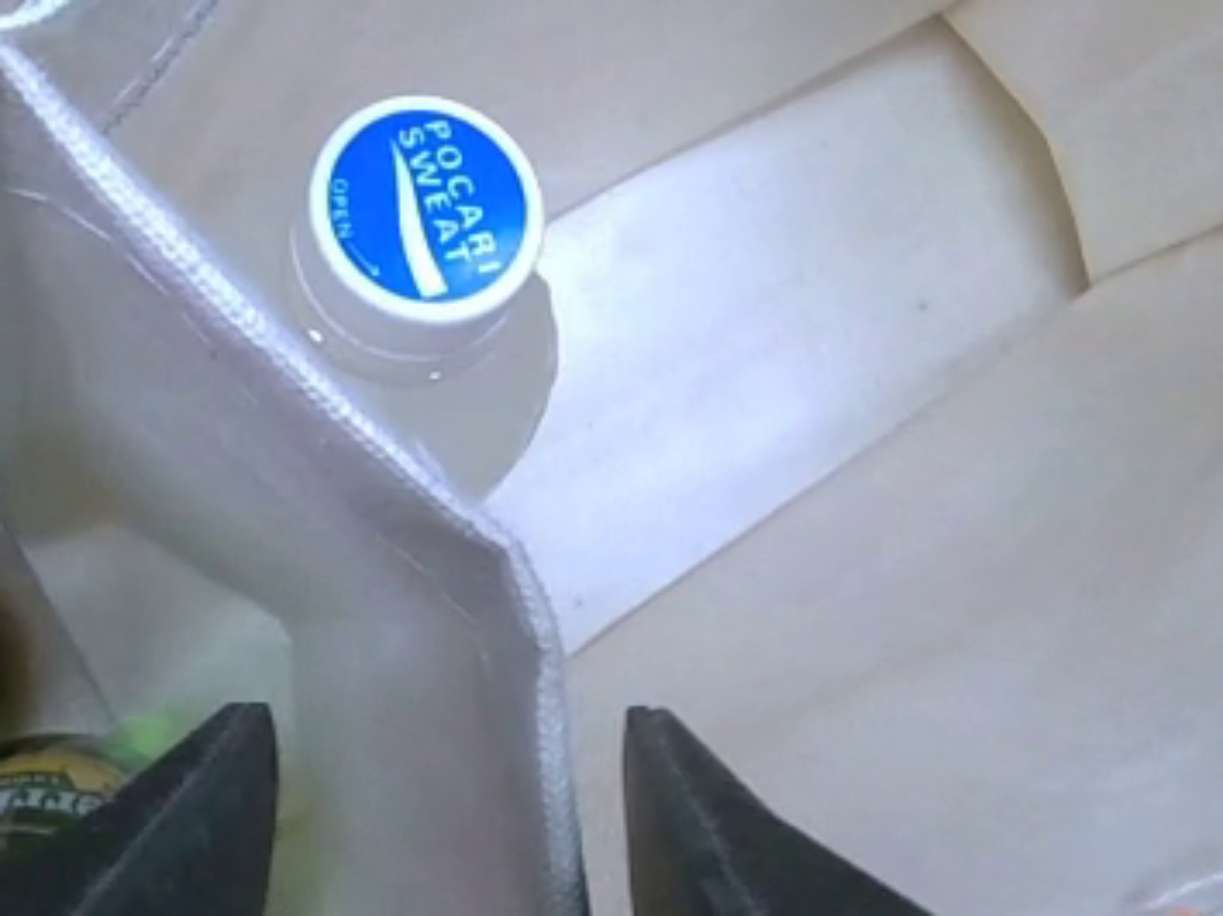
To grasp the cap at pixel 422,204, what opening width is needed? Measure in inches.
roughly 1.1 in
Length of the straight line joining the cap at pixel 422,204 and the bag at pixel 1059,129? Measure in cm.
30.1 cm
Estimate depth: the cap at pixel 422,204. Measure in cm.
About 16.3 cm.
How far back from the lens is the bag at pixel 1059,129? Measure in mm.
It's roughly 394 mm from the lens.
